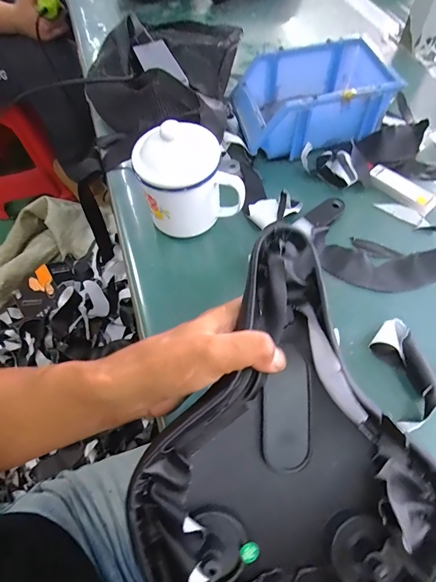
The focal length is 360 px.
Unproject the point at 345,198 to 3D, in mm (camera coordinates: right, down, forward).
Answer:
(150, -109, 419)

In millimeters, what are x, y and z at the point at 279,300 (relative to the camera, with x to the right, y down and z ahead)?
(41, 6, 236)

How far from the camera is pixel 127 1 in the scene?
78.0 centimetres

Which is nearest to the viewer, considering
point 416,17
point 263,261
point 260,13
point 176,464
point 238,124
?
point 176,464

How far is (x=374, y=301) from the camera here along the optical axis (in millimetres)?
351

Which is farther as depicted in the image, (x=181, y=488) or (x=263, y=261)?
(x=263, y=261)

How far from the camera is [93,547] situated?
14.60 inches

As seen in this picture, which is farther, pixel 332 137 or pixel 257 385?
pixel 332 137

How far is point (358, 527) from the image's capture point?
210 millimetres

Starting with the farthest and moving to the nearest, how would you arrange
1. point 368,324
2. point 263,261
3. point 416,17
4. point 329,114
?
point 416,17 → point 329,114 → point 368,324 → point 263,261

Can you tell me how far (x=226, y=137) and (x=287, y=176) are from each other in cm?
9.0

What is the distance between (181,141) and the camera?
326mm

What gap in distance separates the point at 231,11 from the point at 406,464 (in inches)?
34.46

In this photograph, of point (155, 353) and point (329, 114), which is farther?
point (329, 114)

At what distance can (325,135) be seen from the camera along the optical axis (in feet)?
1.463

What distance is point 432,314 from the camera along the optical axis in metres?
0.343

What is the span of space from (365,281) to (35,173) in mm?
1431

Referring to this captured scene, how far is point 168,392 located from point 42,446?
0.107 m

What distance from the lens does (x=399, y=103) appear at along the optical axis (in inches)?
20.12

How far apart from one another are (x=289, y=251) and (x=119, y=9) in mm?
861

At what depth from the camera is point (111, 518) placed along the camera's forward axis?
39.9 cm

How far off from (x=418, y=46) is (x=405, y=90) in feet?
0.202

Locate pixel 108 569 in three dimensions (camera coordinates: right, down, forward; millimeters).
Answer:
(-112, 285, 365)
